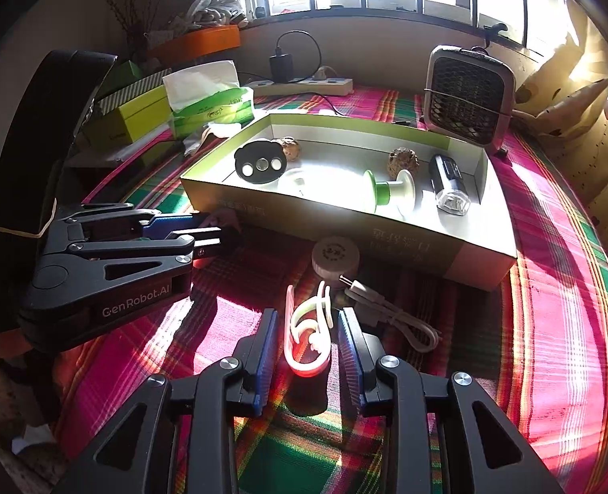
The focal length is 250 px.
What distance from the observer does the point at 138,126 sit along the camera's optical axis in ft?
1.351

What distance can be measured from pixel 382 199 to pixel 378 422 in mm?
134

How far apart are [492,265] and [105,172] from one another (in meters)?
0.632

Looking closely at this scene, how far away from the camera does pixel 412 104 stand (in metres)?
0.378

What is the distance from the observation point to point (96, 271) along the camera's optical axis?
67mm

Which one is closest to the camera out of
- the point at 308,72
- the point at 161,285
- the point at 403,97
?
the point at 161,285

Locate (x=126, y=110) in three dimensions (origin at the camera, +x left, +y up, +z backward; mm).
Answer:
(382, 297, -365)

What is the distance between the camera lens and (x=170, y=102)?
296 millimetres

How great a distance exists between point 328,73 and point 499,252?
53.5 cm

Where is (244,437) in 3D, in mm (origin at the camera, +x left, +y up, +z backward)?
(29, -90, -88)

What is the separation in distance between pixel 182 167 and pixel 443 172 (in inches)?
11.29

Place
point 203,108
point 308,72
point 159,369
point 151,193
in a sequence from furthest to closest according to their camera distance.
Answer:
point 308,72 → point 203,108 → point 151,193 → point 159,369

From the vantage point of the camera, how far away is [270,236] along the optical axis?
0.174 meters

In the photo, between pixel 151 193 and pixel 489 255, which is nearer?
pixel 489 255

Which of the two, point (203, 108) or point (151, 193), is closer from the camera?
point (151, 193)

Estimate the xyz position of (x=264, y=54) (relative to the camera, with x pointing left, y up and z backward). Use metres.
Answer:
(0.114, 0.555, -0.545)

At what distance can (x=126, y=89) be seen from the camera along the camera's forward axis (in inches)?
13.77

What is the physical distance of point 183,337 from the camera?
0.414 ft

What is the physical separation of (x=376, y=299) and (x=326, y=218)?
0.176 ft

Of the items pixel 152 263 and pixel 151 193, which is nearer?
pixel 152 263

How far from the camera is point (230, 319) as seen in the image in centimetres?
13.3

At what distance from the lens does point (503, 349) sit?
0.322 ft

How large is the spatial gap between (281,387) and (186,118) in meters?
0.369
